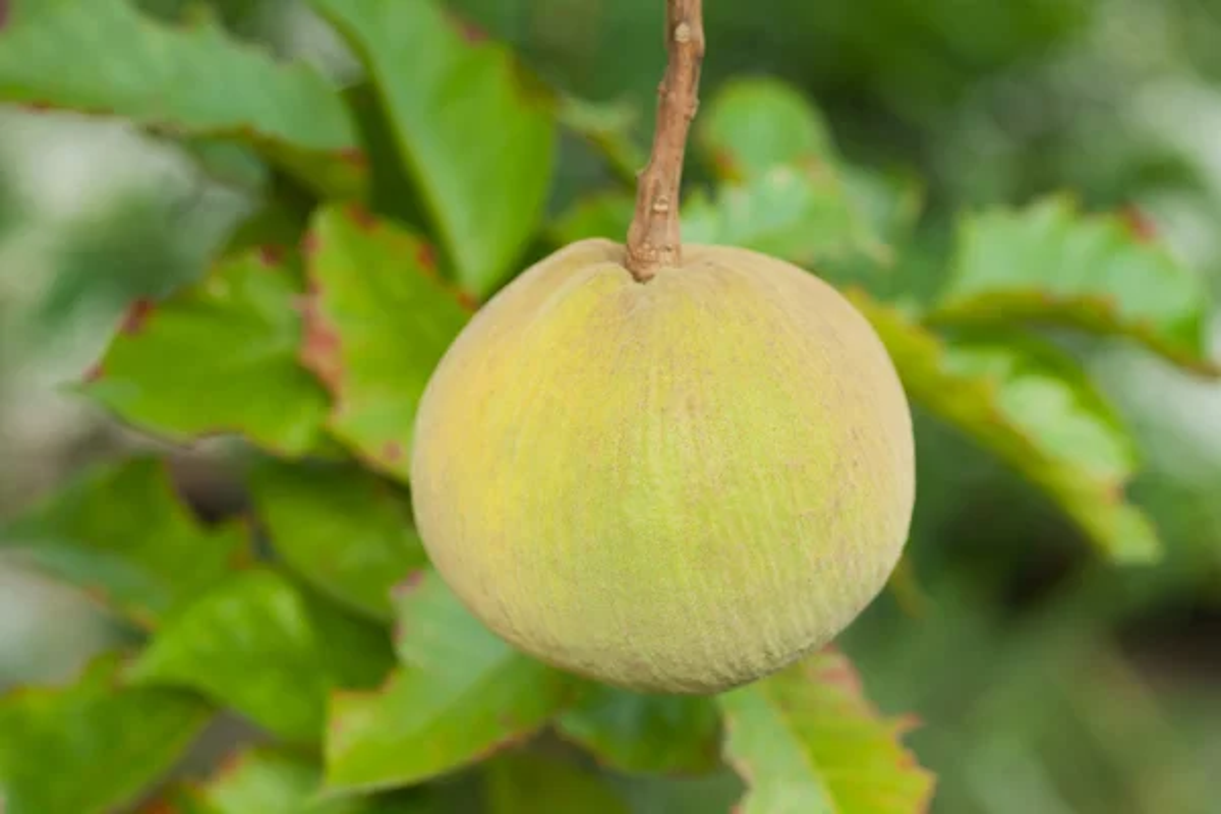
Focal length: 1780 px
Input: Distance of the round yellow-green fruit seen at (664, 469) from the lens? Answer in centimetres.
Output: 26.6 cm
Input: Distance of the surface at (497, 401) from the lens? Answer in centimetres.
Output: 27.3 cm
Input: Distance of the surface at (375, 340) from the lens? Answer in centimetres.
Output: 38.1 cm
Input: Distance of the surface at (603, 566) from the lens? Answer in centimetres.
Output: 26.9 cm
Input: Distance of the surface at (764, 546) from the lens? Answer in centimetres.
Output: 26.9 cm
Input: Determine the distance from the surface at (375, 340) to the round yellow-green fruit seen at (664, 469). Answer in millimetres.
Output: 132 mm
